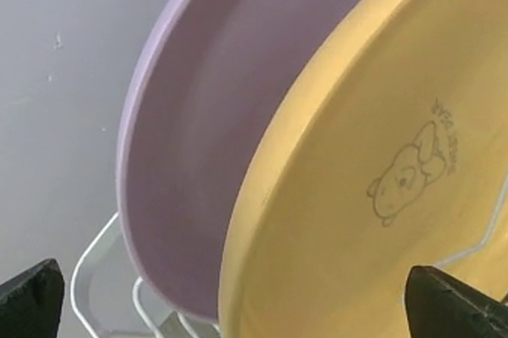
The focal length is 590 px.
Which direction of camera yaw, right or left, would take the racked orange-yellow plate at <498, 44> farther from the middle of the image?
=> left
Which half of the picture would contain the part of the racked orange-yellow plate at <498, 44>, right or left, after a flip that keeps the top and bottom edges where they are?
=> left
